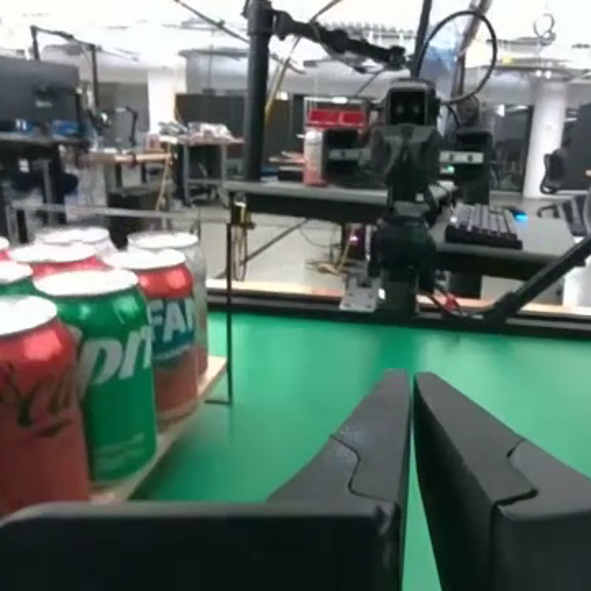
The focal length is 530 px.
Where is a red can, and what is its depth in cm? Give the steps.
Location: (158, 265)
Edge pixels: (142, 251), (194, 406)
Apparent span = √((194 − 142)² + (406 − 251)²) = 163 px
Actual span ≈ 11.7 cm
Depth = focal length × actual span ÷ apparent span = 530 × 11.7 ÷ 163 = 38.0 cm
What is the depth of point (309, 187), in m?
1.13
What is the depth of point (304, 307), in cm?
76.9
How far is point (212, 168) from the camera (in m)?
5.38
